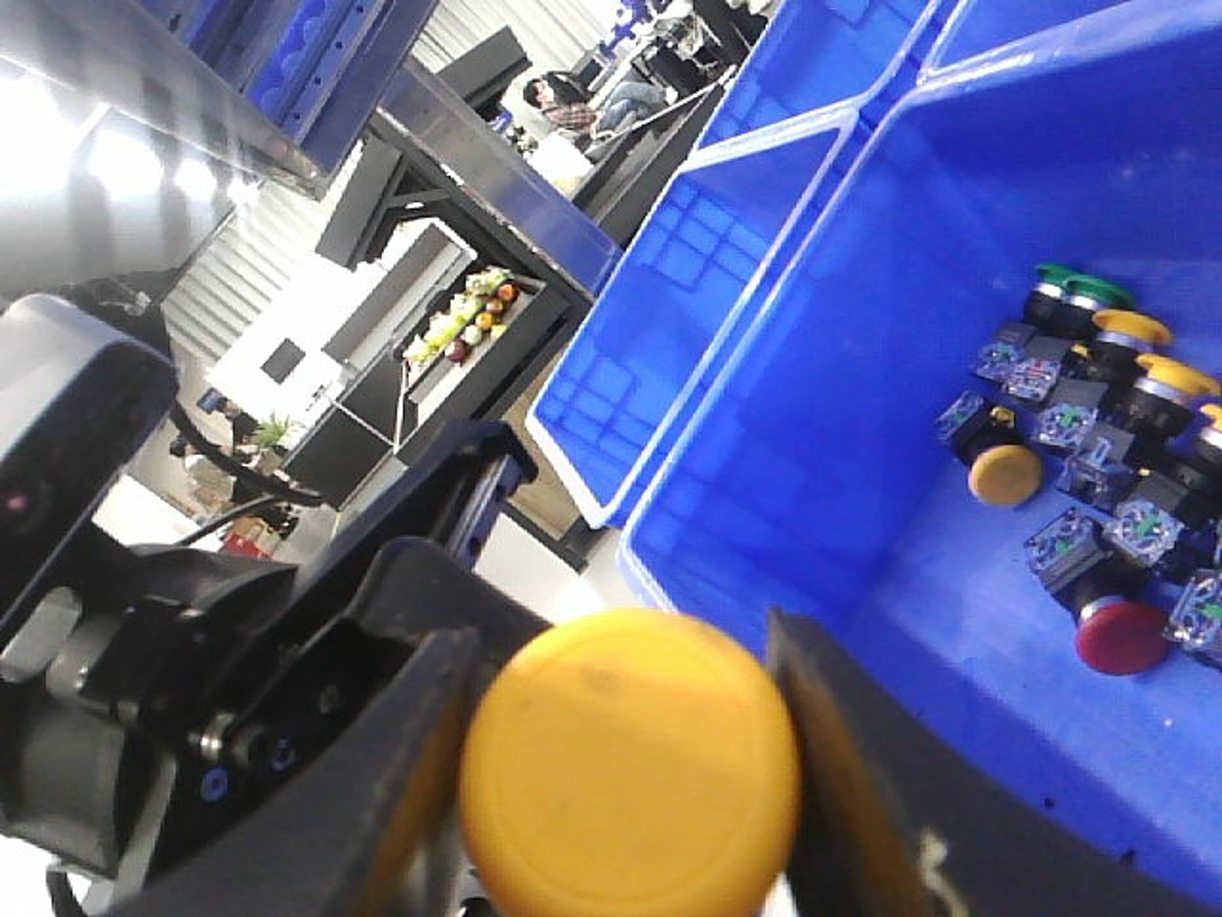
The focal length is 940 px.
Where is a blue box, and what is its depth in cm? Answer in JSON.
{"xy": [684, 291], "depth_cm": 97.2}
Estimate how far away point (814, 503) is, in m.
0.581
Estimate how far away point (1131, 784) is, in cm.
39.0
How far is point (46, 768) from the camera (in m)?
0.179
